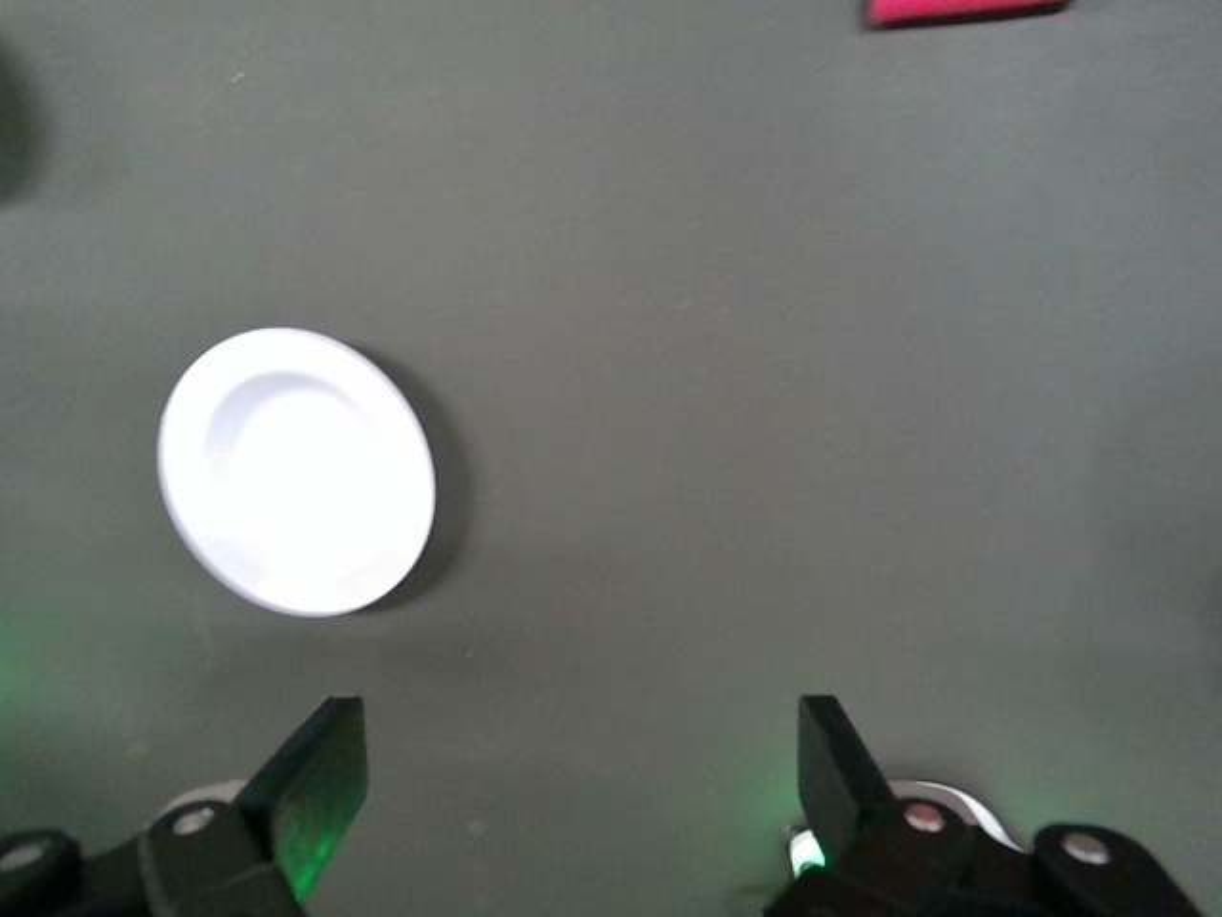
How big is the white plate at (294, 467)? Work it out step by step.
Real size: about 22.0 cm
Edge pixels: (190, 366), (401, 577)
Apparent size = sqrt((401 - 190)^2 + (577 - 366)^2) = 298 px
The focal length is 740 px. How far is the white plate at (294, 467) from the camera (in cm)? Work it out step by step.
Depth = focal length * real size / apparent size = 740 * 22.0 / 298 = 54.6 cm
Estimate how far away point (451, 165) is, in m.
0.510
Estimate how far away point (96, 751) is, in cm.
69.0
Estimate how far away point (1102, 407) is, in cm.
48.4
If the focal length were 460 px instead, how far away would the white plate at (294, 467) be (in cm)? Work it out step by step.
Depth = focal length * real size / apparent size = 460 * 22.0 / 298 = 34.0 cm
